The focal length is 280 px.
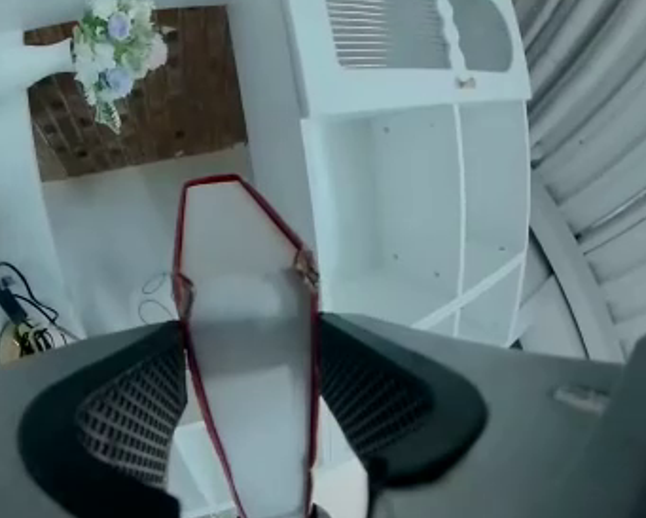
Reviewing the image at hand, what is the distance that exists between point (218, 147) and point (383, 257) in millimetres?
718

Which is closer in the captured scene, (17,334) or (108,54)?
(108,54)

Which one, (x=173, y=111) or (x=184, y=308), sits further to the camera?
(x=173, y=111)

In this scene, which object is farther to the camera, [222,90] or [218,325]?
[222,90]

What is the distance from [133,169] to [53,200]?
1.076 feet

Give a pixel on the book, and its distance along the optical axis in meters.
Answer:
(245, 312), 0.097 meters

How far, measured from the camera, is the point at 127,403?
0.062 m

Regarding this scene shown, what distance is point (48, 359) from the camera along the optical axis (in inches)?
2.02

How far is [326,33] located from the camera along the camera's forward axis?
0.301m

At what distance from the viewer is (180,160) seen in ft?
3.108

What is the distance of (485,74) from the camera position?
1.604 ft

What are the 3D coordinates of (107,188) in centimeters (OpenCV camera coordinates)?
(-76.7, -22.1, 81.0)

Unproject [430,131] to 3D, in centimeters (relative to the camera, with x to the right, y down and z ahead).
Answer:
(22.6, -24.0, 54.3)

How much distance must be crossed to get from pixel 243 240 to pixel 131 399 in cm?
6.2

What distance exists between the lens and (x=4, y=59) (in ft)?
0.614

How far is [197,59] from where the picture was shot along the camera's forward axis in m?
0.590

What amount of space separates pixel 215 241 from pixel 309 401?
7.5 cm

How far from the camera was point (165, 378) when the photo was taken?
82 millimetres
